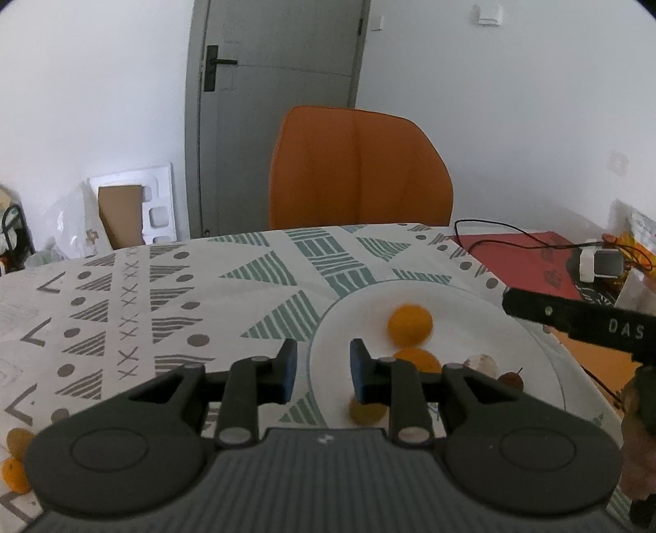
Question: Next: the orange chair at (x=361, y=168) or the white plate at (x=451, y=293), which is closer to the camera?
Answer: The nearer one is the white plate.

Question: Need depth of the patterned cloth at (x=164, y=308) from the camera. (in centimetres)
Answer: About 25.7 cm from the camera.

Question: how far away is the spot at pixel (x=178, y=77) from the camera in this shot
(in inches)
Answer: Roughly 42.8 in.

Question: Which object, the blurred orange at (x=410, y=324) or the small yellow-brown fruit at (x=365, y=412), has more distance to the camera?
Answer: That's the blurred orange.

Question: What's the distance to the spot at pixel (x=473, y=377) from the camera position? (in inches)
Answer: I'd say 3.4 in.

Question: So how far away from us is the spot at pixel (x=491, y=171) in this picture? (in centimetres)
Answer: Somewhere near 85.4 cm.

